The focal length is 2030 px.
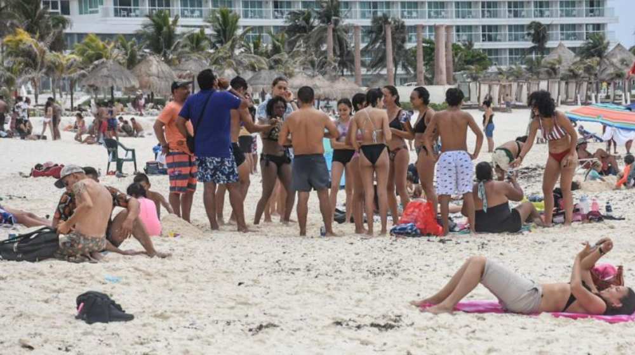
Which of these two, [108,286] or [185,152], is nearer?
[108,286]

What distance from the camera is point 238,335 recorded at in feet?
36.2

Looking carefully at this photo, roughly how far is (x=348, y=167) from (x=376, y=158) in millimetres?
1488

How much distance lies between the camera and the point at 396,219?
19.5 m

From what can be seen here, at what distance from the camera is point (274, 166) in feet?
65.3

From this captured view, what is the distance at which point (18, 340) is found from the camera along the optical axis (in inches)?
407

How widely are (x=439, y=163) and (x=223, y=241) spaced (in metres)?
2.09

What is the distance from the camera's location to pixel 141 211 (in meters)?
17.5

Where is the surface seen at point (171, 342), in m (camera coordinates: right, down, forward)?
(-0.77, 0.87, 10.66)

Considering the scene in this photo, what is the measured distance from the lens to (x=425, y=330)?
1130cm

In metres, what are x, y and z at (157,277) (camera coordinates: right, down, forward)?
(-1.11, 0.70, 14.05)

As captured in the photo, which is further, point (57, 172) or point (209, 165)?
point (57, 172)

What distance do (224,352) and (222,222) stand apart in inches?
392

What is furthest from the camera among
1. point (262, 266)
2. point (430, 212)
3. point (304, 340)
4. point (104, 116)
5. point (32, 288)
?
point (104, 116)

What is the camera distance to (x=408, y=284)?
1390 cm

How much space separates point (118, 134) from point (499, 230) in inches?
1483

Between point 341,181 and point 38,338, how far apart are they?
17428 mm

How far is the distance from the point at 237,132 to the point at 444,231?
2502mm

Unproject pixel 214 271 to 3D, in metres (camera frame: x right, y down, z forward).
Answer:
(-0.76, 0.69, 14.89)

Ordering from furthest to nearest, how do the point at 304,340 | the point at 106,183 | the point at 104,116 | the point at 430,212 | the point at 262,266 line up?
the point at 104,116 > the point at 106,183 > the point at 430,212 > the point at 262,266 > the point at 304,340

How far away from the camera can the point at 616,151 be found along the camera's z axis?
135 ft

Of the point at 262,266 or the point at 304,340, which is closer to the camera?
the point at 304,340

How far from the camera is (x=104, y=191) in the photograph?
14.6 metres
